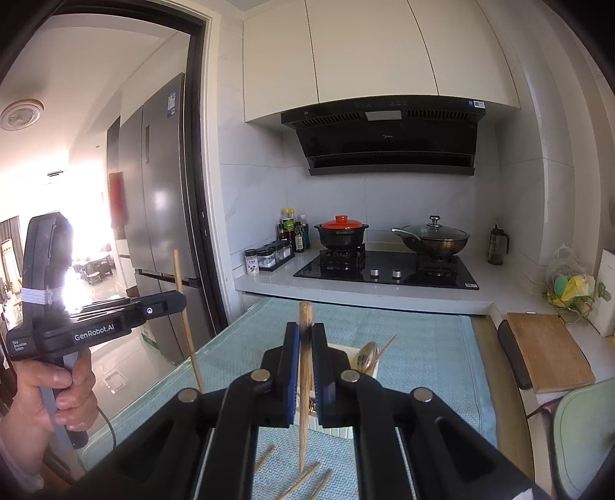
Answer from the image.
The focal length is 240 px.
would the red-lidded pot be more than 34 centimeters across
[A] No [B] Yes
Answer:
[A]
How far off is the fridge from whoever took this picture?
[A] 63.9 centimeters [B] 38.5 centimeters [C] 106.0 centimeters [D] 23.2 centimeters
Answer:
[C]
